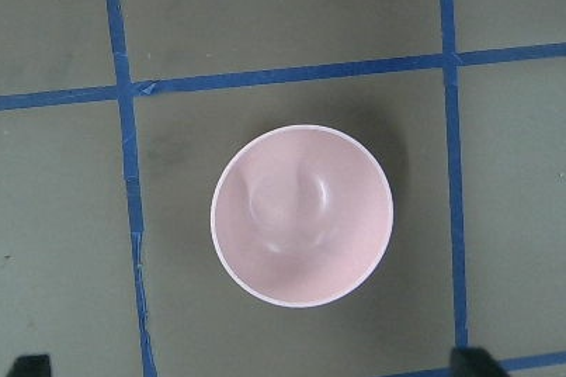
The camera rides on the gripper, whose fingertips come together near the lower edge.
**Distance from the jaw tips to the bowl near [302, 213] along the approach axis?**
Looks like 30.7 centimetres.

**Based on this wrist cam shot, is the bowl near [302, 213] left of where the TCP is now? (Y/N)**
N

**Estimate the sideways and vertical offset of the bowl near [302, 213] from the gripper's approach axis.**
Move 6.0 centimetres right and 3.3 centimetres down.

